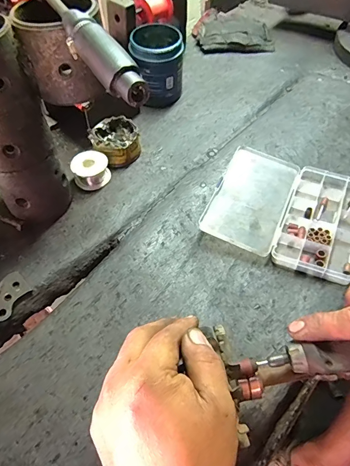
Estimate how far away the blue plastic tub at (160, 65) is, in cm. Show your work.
Opposite edges: (147, 23), (172, 104)
Actual size: about 15.2 cm
Apparent size = sqrt((172 - 147)^2 + (104 - 23)^2) = 85 px
Focal length: about 350 px
Depth = focal length * actual size / apparent size = 350 * 15.2 / 85 = 62.6 cm
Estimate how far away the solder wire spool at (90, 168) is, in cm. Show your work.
Opposite edges: (70, 170), (110, 170)
Actual size: about 6.0 cm
Apparent size = 110 - 70 = 40 px
Depth = focal length * actual size / apparent size = 350 * 6.0 / 40 = 52.5 cm
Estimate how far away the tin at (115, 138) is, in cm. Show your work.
Opposite edges: (102, 119), (132, 163)
Actual size: about 8.3 cm
Apparent size = sqrt((132 - 102)^2 + (163 - 119)^2) = 53 px
Depth = focal length * actual size / apparent size = 350 * 8.3 / 53 = 54.8 cm
